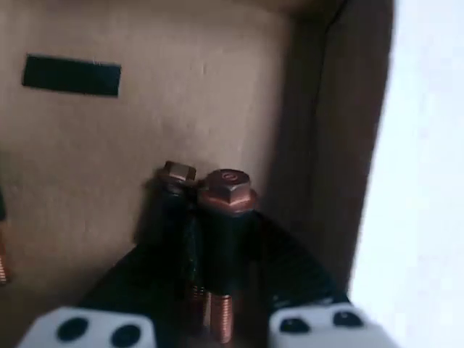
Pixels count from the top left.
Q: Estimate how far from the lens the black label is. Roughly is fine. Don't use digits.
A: seven inches
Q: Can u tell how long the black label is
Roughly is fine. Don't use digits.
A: two inches
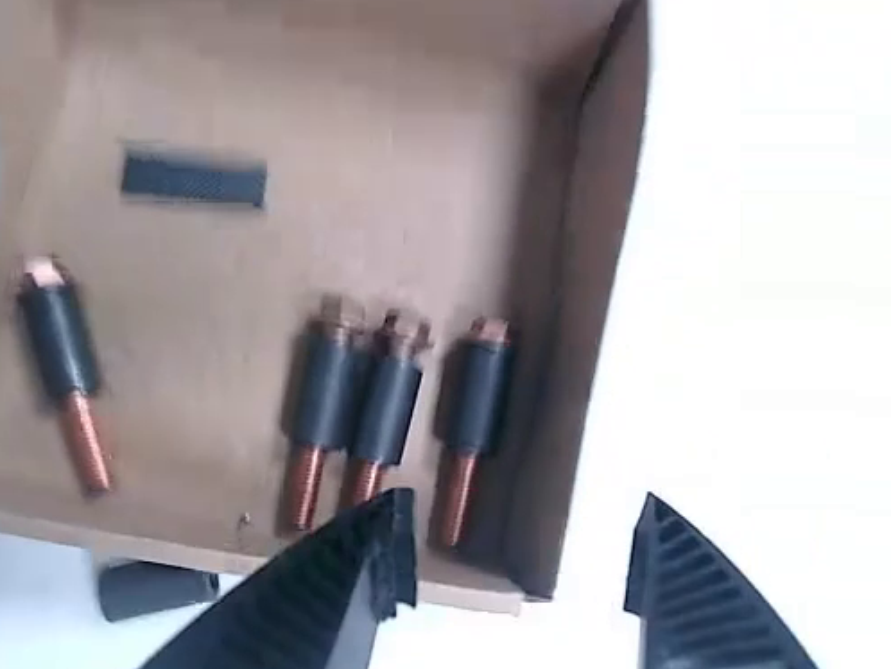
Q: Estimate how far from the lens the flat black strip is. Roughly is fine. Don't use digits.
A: eleven inches
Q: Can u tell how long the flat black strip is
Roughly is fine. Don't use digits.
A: two inches
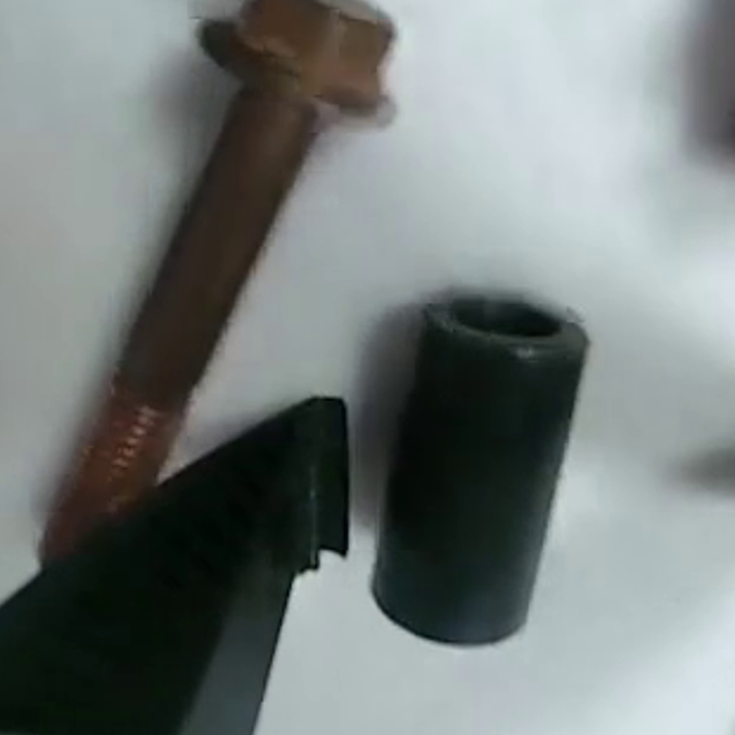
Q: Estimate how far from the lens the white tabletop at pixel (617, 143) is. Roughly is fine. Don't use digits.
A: four inches
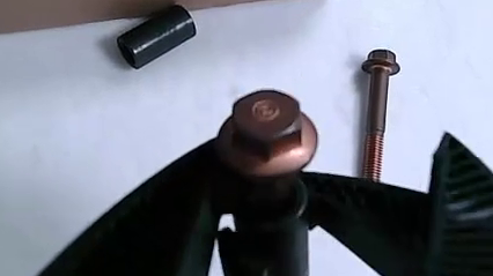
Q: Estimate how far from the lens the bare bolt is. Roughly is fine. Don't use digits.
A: eleven inches
